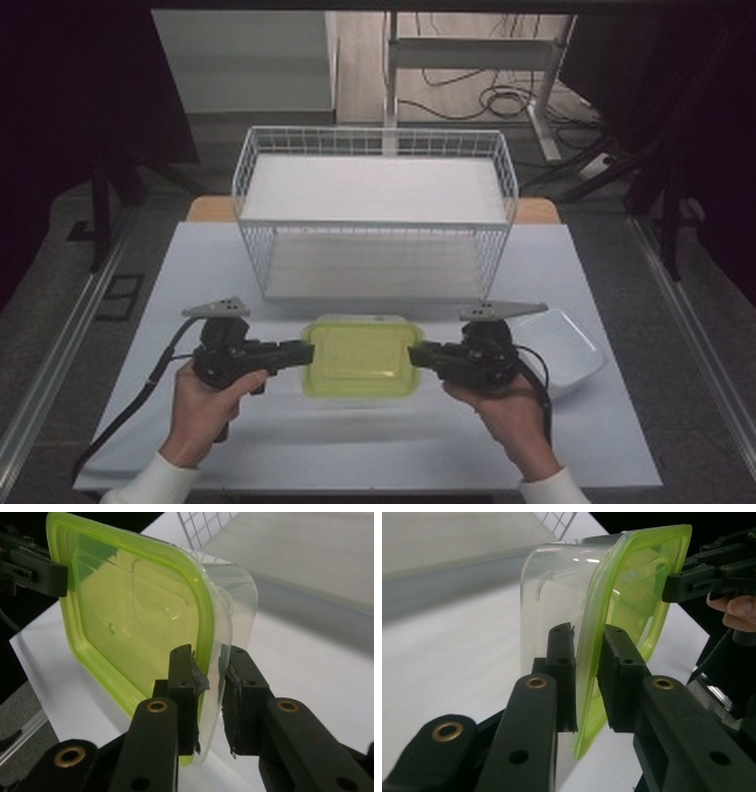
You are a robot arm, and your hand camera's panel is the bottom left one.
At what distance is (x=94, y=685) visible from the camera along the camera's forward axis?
0.32 meters

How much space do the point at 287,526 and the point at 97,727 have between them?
0.36m

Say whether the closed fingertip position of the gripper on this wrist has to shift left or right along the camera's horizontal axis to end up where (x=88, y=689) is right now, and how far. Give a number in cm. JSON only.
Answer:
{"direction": "left", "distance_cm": 13.4}

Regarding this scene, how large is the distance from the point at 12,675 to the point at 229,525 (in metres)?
1.23

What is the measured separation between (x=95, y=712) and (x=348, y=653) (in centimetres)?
27.2

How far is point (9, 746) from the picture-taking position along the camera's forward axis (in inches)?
46.72

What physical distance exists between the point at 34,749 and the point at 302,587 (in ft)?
4.34

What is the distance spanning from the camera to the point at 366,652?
227 millimetres

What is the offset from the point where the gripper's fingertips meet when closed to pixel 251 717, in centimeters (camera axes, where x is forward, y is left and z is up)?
(-3.7, -1.1, -1.3)

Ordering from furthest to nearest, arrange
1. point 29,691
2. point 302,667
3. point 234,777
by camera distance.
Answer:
point 29,691, point 302,667, point 234,777

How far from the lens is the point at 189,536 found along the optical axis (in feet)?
1.46

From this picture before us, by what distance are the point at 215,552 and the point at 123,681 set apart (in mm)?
260

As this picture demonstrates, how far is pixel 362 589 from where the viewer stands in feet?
0.82

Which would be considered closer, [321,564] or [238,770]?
[238,770]

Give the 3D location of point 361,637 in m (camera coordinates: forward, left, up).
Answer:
(0.237, -0.163, 0.014)

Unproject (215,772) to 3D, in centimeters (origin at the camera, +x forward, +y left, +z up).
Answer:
(21.4, -2.4, -10.2)

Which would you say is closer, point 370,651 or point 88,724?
point 370,651

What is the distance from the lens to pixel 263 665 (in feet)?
0.84

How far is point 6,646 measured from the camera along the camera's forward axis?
43.54 inches

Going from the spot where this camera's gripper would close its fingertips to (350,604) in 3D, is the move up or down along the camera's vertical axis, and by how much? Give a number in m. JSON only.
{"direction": "up", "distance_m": 0.054}

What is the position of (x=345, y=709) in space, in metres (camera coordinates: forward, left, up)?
(0.207, -0.129, -0.047)

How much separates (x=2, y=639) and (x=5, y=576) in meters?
1.11

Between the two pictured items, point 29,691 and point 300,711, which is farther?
point 29,691

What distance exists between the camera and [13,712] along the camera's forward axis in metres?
1.34

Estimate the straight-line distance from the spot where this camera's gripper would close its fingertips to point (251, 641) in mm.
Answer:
177

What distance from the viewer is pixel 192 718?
0.244 ft

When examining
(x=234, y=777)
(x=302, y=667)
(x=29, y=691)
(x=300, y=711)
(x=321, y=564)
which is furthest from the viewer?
(x=29, y=691)
